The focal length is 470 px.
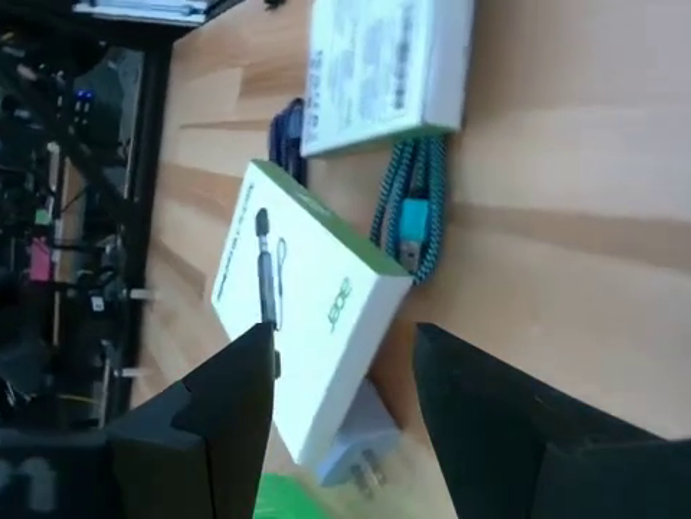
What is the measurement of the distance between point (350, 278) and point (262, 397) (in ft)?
0.249

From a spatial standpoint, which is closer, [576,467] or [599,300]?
[576,467]

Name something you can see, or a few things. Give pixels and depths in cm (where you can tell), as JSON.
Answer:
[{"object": "small white plug", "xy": [360, 447], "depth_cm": 19.5}, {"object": "teal braided cable", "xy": [412, 216]}]

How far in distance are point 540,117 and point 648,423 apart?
98mm

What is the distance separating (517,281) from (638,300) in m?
0.037

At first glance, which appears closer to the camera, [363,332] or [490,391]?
[490,391]

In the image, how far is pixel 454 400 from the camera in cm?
8.6

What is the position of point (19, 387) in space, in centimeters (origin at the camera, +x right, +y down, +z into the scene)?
(-24.5, 9.6, 32.7)

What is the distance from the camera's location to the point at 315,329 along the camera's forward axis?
170 millimetres

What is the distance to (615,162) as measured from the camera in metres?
0.143

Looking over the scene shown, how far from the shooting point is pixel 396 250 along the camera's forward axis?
0.195 metres

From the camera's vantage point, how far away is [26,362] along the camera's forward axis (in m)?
0.341

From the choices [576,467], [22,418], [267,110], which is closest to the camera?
[576,467]

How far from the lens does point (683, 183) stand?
0.424 ft

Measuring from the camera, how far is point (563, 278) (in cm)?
15.3

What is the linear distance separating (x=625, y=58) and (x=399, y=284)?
9.3cm

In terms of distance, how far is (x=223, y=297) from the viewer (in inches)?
9.50

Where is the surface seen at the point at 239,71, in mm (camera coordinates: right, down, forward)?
(-87, -154, 377)
